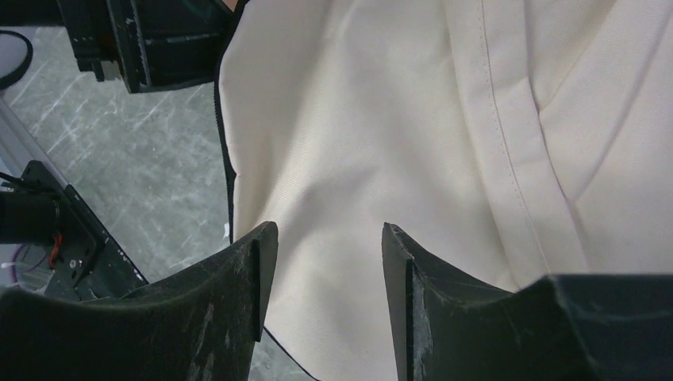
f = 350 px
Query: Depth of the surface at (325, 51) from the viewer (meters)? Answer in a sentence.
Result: The estimated depth of the surface at (325, 51) from the camera is 0.199 meters.
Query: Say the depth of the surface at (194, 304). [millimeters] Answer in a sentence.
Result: The range from the camera to the surface at (194, 304) is 67 millimeters.
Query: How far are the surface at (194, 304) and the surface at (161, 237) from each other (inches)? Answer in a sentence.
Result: As the crow flies, the surface at (194, 304) to the surface at (161, 237) is 14.1 inches.
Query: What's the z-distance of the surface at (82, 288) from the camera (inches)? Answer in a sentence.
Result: The distance between the lens and the surface at (82, 288) is 16.2 inches.
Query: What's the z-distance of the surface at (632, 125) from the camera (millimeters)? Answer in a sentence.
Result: Looking through the camera, the surface at (632, 125) is about 167 millimeters away.
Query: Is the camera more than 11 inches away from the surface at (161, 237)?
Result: Yes
